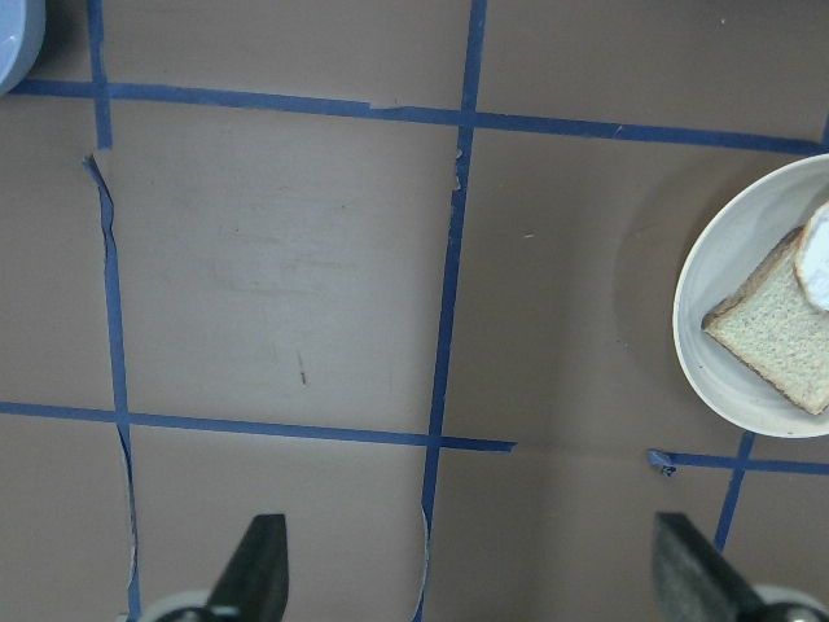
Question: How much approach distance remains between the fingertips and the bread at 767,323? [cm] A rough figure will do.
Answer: 26

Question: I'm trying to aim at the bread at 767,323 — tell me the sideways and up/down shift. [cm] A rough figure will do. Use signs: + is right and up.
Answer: [23, 2]

